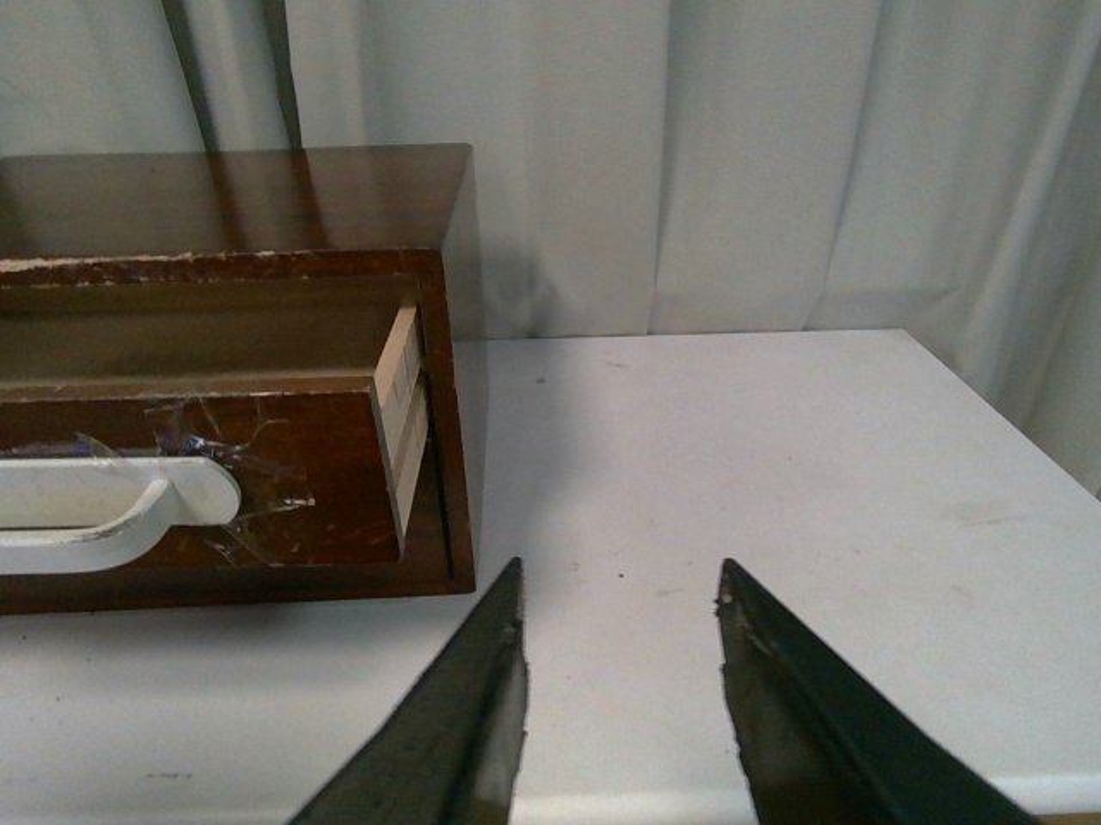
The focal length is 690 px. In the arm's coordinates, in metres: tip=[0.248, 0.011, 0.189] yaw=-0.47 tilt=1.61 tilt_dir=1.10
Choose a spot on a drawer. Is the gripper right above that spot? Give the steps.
Drawer: at (293, 382)
Spot straight below the gripper: below the picture
Offset right in the picture ~ -0.095 m
Offset up in the picture ~ 0.131 m
Picture right, in the arm's axes = (cos(yaw), sin(yaw)) = (cos(-0.47), sin(-0.47)) = (0.892, -0.453)
Picture up, in the arm's axes = (-sin(yaw), cos(yaw)) = (0.453, 0.892)
Move = offset right * picture right + offset up * picture up = -0.095 * (0.892, -0.453) + 0.131 * (0.453, 0.892) = (-0.025, 0.160) m
Goal = tip + move = (0.248, 0.011) + (-0.025, 0.160) = (0.223, 0.171) m
Length of the move = sqrt((-0.025)**2 + 0.160**2) = 0.162 m
Lined up (within 0.02 m)? 0.162 >= 0.02, so no
